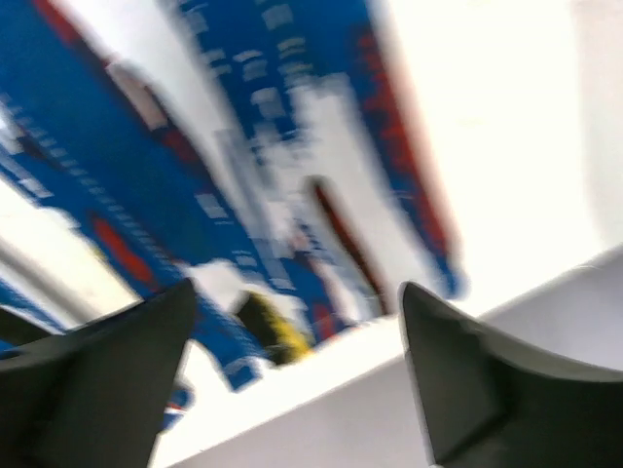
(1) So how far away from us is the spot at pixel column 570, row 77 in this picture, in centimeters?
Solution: approximately 16.9 centimeters
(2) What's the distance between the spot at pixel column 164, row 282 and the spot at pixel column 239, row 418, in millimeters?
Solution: approximately 133 millimeters
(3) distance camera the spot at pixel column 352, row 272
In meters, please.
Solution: approximately 0.209 meters
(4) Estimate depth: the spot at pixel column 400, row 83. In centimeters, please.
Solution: approximately 15.8 centimeters
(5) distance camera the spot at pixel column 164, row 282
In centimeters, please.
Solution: approximately 19.3 centimeters
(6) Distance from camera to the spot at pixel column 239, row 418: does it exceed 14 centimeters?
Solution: yes
